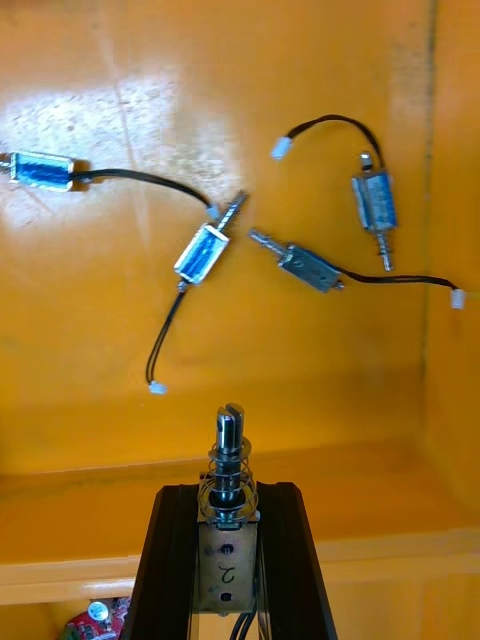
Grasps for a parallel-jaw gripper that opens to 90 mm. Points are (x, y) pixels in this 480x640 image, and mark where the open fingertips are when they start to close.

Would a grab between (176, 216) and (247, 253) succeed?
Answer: Yes

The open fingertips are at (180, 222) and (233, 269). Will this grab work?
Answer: Yes

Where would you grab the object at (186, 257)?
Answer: [[186, 212], [243, 255]]

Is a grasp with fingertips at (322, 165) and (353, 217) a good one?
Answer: No

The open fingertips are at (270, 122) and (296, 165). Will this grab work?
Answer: Yes

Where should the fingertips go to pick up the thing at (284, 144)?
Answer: [[270, 116], [305, 163]]

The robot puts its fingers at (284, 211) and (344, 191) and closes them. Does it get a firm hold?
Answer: No

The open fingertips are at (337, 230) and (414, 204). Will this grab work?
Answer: Yes

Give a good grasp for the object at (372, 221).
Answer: [[340, 225], [409, 202]]

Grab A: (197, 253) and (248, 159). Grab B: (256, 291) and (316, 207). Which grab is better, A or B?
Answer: B

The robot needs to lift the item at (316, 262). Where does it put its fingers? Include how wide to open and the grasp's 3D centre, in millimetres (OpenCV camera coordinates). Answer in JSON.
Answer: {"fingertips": [[272, 282], [308, 224]], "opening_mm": 37, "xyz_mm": [32, -30, 214]}

